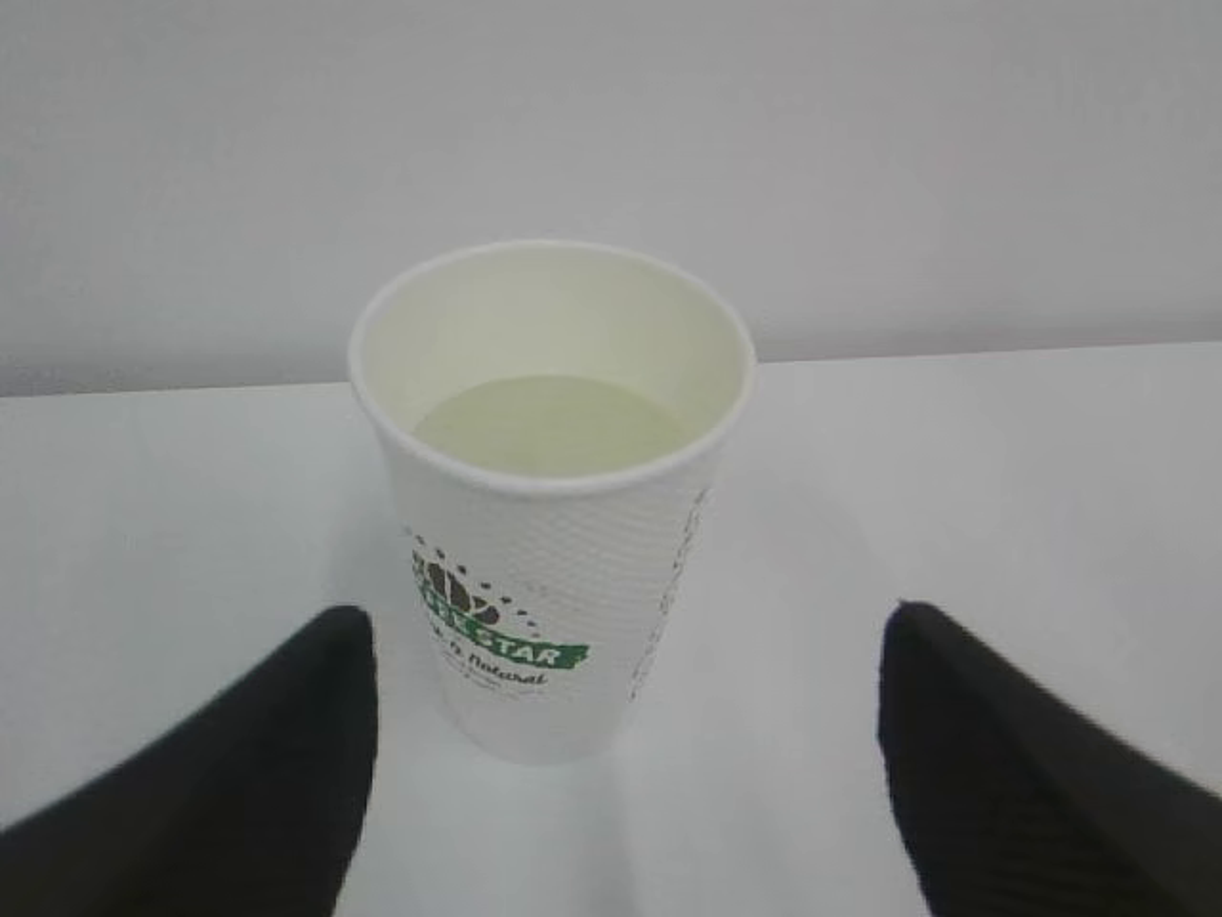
The distance between the lens and the cup located at 554,488 is 16 centimetres.
The span of the cup located at 554,488 along its longest direction is 12 centimetres.
